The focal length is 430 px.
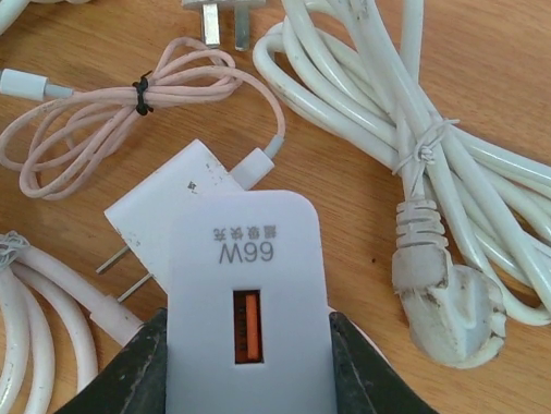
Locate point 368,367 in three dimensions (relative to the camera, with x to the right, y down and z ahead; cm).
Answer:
(1.4, 2.4, 6.7)

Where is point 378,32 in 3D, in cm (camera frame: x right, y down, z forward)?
(3.4, -5.7, 13.9)

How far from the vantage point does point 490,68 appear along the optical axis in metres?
0.195

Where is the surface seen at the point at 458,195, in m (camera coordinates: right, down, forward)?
(0.065, -0.004, 0.156)

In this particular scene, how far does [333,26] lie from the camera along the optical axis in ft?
0.626

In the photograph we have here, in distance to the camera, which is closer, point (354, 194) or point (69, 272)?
point (69, 272)

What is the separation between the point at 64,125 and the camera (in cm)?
17.0

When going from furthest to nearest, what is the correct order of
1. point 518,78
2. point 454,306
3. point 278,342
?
point 518,78
point 454,306
point 278,342

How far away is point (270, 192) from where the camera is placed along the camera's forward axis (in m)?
0.082

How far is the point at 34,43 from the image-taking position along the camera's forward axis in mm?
176

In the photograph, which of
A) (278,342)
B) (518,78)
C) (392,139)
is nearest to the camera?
(278,342)

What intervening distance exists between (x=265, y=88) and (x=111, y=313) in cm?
9.9

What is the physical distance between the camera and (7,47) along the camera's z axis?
174 mm

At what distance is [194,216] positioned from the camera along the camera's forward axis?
0.260 ft

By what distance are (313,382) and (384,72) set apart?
0.113 meters

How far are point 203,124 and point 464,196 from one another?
0.342 ft

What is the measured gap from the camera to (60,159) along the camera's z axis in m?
0.165

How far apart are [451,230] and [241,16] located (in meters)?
0.117

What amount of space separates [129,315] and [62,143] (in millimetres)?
77

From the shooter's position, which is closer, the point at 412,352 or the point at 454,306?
the point at 454,306

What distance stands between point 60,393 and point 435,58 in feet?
0.674

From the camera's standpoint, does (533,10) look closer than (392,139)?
No

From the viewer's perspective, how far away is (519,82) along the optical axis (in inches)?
7.67
